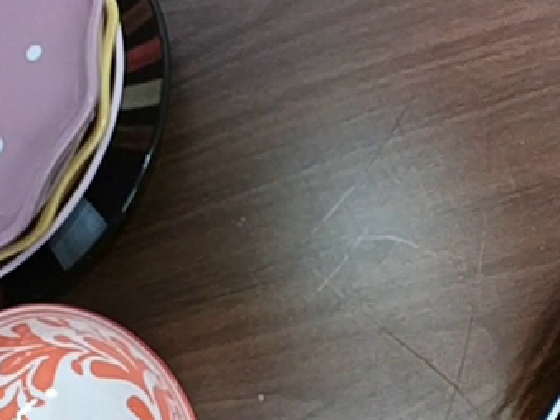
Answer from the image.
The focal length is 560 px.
> Point [367, 278] nearer to the lens than point [73, 349]? Answer in JSON.
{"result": false}
> Would you say point [260, 296] or point [4, 48] is farther from the camera? Answer in JSON.
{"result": "point [260, 296]"}
> Find the distance between point [260, 296] and point [402, 232]. (Unit: inches) Answer in JSON.
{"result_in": 2.8}
> From this vantage point, how far off is point [289, 338], in inches? Answer in JSON.
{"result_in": 9.6}
> How far apart are point [4, 48] and point [367, 278] in real space, point to point, in inches? Answer in JSON.
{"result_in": 7.4}
> How far is point [195, 343] from where the picture was taken, in inches? Answer in JSON.
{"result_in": 9.5}
> For this image, is point [402, 232] less than 20 inches away from the camera? Answer in JSON.
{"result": true}
> What is the true 3D distance from point [73, 349] to point [289, 338], in inches? Answer in JSON.
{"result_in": 3.8}
